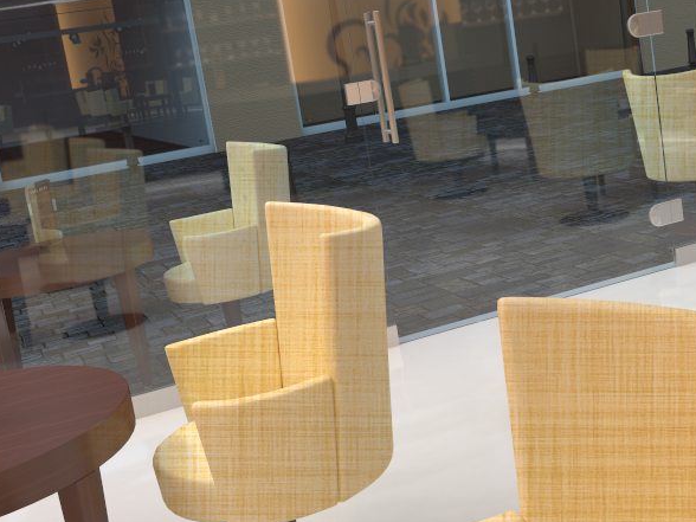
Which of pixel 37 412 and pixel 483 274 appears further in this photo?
pixel 483 274

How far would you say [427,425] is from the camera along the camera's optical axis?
3941mm

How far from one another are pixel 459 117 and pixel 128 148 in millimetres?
1534

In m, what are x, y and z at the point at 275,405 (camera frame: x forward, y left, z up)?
(2.47, 0.17, -0.33)

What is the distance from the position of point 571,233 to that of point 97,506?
3321 mm

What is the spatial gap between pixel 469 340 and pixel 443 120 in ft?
3.41

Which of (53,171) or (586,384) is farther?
(53,171)

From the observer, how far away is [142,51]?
4.39m

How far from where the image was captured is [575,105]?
16.9 feet

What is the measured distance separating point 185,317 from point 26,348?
64 cm

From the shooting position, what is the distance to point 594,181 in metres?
5.25

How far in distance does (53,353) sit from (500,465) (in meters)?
1.98

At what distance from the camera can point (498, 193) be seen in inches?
199

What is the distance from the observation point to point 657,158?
536cm

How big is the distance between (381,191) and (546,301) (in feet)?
10.6

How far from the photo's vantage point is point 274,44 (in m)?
4.58

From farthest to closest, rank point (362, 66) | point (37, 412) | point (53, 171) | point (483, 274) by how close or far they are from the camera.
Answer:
point (483, 274) > point (362, 66) > point (53, 171) > point (37, 412)

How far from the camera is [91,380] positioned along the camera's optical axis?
2827 millimetres

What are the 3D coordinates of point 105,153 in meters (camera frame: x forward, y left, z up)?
(4.40, 0.99, 0.44)

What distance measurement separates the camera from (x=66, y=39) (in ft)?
14.1

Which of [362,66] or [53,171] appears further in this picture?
[362,66]

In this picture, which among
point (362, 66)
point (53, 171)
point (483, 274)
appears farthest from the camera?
point (483, 274)

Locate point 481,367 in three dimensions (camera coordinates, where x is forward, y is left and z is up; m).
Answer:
(4.47, -0.57, -0.45)
